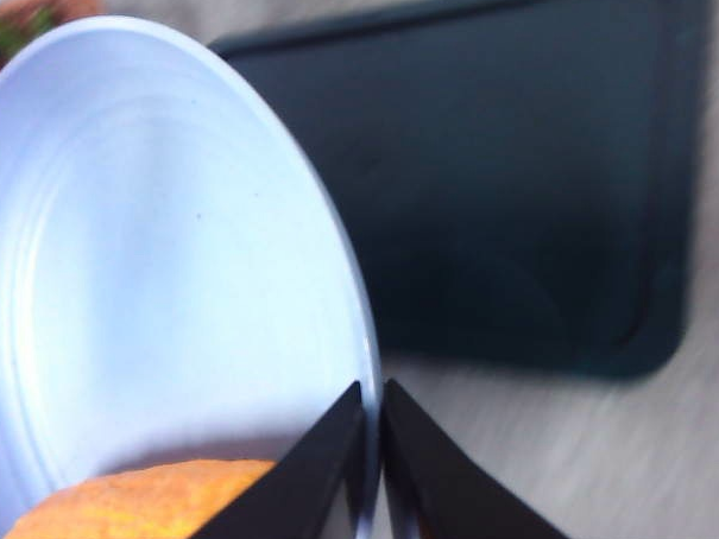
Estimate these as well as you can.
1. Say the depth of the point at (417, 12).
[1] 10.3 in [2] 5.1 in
1
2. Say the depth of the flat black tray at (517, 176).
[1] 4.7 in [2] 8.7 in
2
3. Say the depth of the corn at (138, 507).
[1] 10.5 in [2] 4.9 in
2
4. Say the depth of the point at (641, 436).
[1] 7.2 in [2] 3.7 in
1
